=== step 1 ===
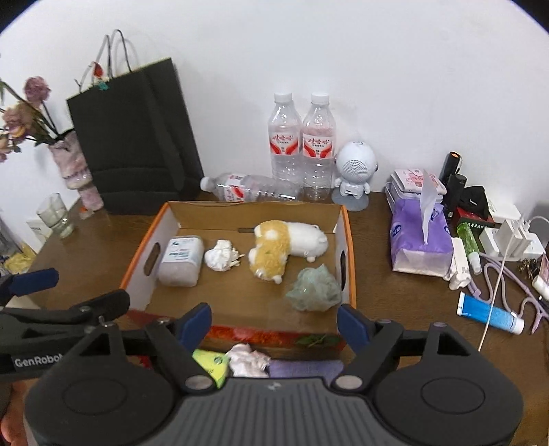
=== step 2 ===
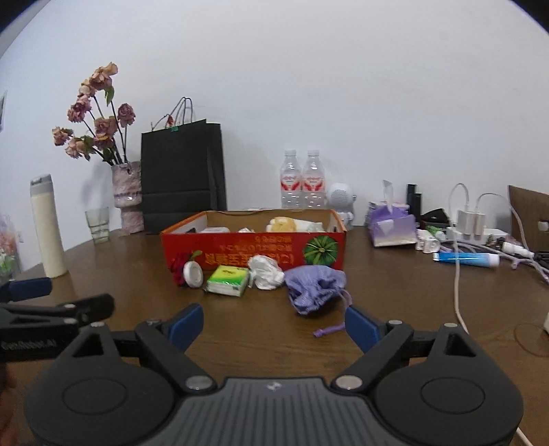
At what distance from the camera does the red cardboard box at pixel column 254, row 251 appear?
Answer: around 0.422 metres
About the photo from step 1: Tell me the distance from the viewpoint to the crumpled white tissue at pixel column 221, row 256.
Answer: around 0.402 metres
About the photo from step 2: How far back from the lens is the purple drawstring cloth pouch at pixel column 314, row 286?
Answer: around 0.289 metres
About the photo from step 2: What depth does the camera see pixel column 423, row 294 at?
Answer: around 0.327 metres
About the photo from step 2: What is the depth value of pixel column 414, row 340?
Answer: around 0.080 metres
